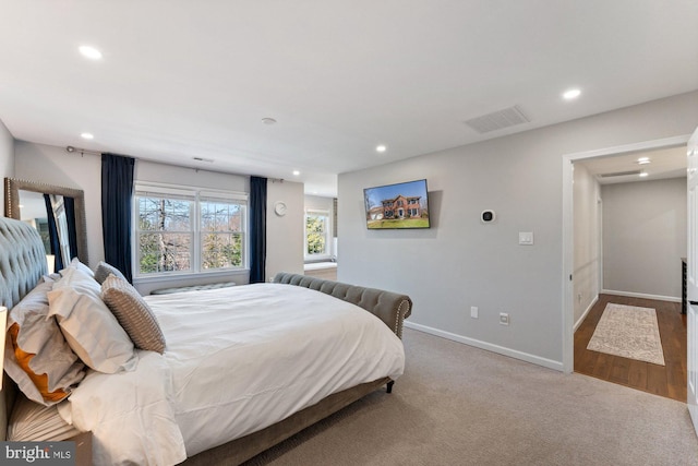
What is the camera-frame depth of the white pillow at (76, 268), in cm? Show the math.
Opposite edges: (59, 272), (94, 273)
Real size parallel to the image plane ≈ 29.9 cm
Apparent size = √((94 − 59)² + (273 − 272)²) = 35 px
Focal length ≈ 290 px
Distance from the camera = focal length × real size ÷ apparent size = 290 × 29.9 ÷ 35 = 247.7 cm
